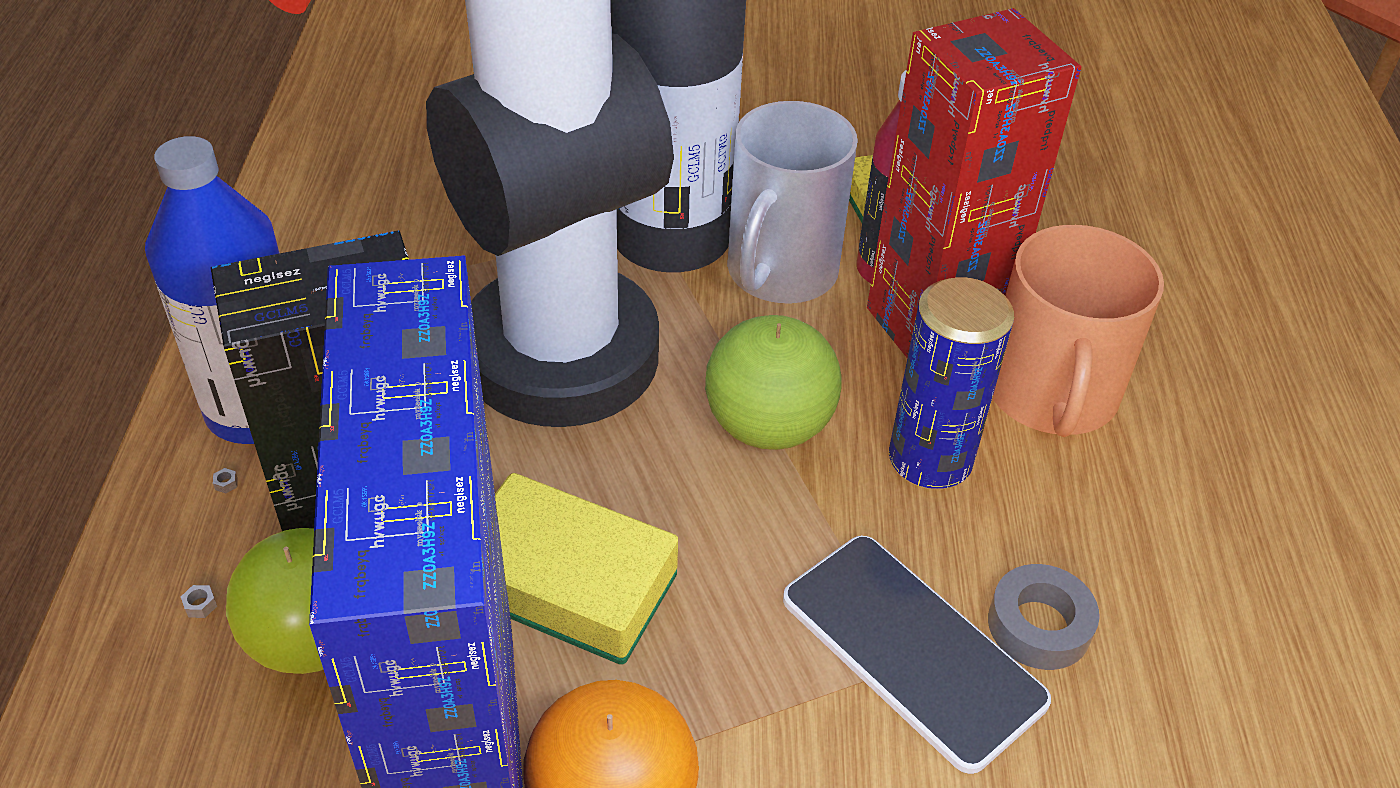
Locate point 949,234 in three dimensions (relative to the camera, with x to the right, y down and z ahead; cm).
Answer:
(15.1, -9.7, 81.0)

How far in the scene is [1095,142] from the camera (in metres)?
1.08

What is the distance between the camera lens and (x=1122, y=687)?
73.2cm

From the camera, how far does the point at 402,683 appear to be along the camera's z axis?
0.45m

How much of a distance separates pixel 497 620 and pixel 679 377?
370mm

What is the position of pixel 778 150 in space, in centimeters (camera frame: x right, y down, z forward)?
(5.5, -17.0, 93.6)

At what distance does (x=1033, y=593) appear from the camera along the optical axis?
763 millimetres

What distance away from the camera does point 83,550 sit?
2.536 feet

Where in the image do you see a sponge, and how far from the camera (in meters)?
(581,567), 0.731 meters

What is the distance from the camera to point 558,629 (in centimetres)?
73.2

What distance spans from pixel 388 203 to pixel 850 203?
348 mm

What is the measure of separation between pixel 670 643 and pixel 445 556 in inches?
12.64

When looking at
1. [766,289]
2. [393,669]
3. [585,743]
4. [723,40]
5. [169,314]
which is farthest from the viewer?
[766,289]

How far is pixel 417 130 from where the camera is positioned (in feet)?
3.49

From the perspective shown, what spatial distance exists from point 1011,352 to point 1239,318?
0.21m

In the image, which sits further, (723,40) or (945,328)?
(723,40)

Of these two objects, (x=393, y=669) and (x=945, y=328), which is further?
(x=945, y=328)

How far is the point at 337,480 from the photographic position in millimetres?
460

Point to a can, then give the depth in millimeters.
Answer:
[949, 381], 752 millimeters
